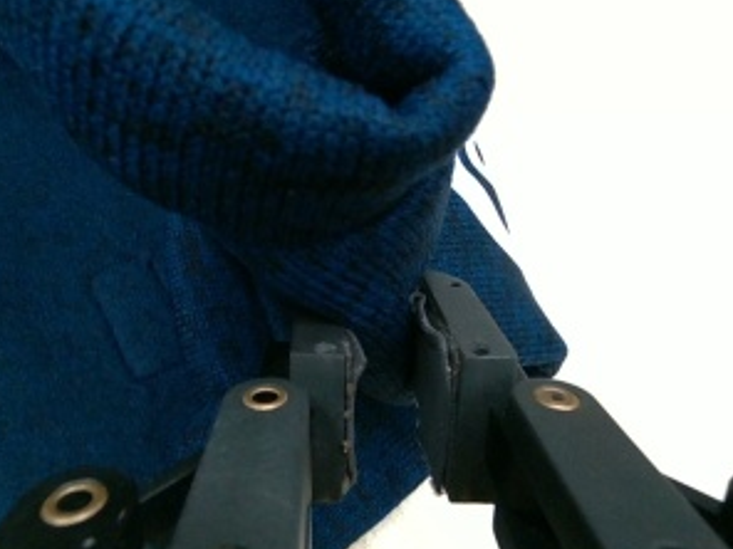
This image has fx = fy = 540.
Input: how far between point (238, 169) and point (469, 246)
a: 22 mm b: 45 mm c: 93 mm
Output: c: 93 mm
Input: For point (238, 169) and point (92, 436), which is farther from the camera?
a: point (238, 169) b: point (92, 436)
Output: b: point (92, 436)
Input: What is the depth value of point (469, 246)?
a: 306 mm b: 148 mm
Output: b: 148 mm
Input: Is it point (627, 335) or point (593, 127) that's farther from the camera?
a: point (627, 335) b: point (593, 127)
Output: b: point (593, 127)
